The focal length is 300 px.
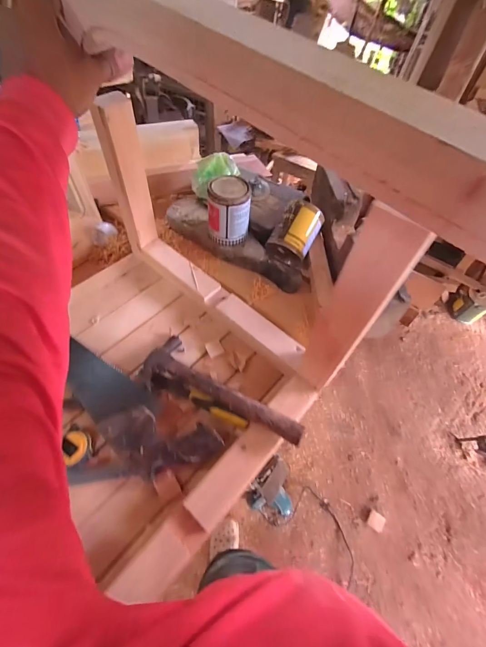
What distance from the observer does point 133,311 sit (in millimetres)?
717

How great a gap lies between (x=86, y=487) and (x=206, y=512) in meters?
0.199

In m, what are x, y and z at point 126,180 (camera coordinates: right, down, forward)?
(-0.238, -0.293, 0.620)

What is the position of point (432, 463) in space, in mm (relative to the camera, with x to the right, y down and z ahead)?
(920, 679, 1474)

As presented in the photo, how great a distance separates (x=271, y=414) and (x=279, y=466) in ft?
3.098

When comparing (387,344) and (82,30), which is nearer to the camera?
(82,30)

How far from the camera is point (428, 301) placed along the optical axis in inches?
74.91

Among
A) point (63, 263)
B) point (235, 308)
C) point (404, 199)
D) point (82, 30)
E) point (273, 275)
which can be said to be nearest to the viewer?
point (404, 199)

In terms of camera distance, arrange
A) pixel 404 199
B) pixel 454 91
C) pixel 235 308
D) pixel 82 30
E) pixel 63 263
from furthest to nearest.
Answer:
pixel 454 91 > pixel 235 308 > pixel 82 30 > pixel 63 263 > pixel 404 199

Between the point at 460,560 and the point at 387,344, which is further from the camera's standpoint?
the point at 387,344

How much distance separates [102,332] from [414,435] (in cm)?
156.8

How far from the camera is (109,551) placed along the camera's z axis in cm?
47.0

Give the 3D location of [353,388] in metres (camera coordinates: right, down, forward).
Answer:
(0.603, 0.353, 1.653)

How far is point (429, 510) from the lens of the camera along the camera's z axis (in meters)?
1.340

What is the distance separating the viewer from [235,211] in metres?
0.709

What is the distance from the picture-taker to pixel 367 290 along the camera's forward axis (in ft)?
1.182

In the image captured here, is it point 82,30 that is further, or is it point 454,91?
point 454,91

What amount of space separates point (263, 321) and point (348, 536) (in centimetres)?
113.7

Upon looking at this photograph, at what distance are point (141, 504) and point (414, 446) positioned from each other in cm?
146.9

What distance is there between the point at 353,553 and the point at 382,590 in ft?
0.498

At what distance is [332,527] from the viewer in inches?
50.44

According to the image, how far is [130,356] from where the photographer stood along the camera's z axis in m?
0.648

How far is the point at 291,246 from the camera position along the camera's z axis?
0.753 metres
